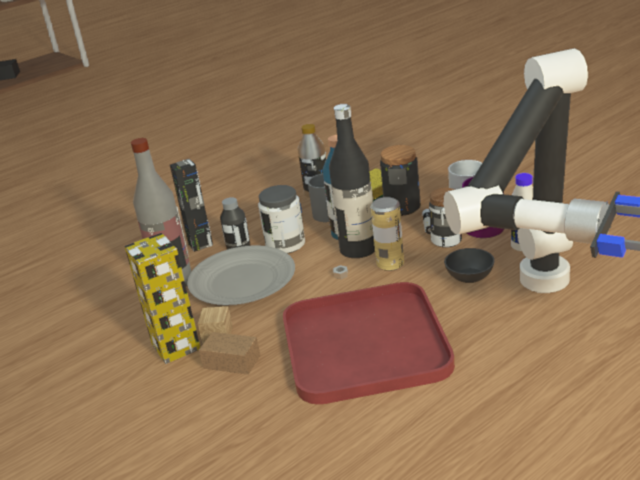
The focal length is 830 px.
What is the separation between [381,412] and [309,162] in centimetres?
74.1

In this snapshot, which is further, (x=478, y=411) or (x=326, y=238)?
(x=326, y=238)

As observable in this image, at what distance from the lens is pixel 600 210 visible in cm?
110.2

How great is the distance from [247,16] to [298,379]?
2327 millimetres

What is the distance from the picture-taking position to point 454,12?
3.033 meters

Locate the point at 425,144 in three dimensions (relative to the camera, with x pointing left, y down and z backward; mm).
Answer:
(-262, -237, -2058)

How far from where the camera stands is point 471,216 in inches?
47.26

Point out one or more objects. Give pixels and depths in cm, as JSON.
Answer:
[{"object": "plate", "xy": [241, 275], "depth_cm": 162.1}, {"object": "jar", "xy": [401, 177], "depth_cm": 170.6}]

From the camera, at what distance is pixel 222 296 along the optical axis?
5.126ft

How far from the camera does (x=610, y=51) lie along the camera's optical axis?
2473mm

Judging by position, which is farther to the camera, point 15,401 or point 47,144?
point 47,144

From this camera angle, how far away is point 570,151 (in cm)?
192.5

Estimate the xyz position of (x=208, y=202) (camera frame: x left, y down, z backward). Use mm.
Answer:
(259, -87, -1926)

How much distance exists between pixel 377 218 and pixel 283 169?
563mm

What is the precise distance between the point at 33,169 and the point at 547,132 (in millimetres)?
1459

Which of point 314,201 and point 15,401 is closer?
point 15,401

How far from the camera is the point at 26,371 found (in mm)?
1441

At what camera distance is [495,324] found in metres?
1.393
